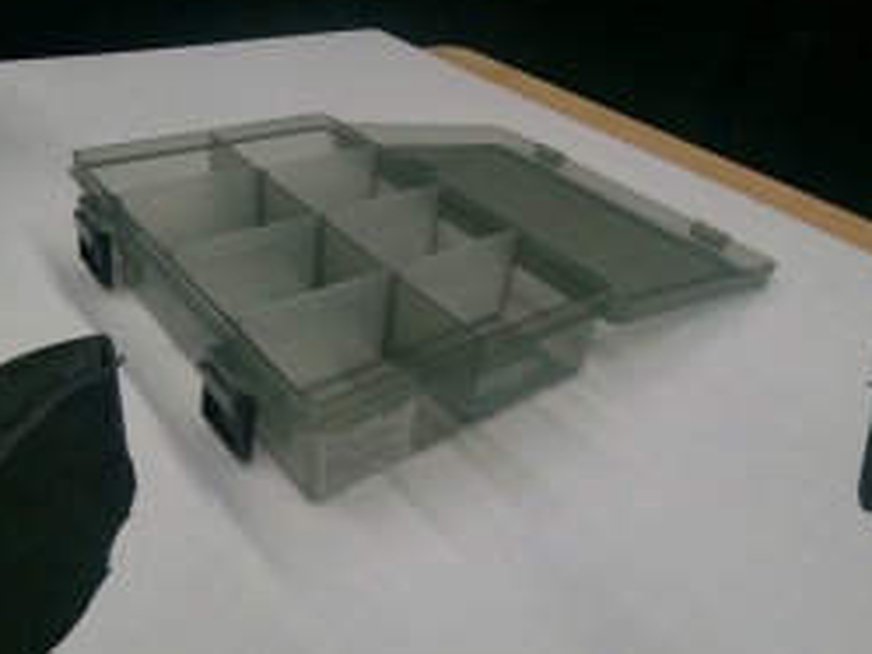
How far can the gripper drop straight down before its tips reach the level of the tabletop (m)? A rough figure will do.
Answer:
I'd estimate 0.12 meters.
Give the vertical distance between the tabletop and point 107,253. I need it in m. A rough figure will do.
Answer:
It's 0.02 meters up.
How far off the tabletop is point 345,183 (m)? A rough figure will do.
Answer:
Its height is 0.03 meters.
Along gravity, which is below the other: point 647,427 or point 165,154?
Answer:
Point 647,427 is lower.
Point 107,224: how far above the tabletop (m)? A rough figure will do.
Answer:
Its height is 0.03 meters.
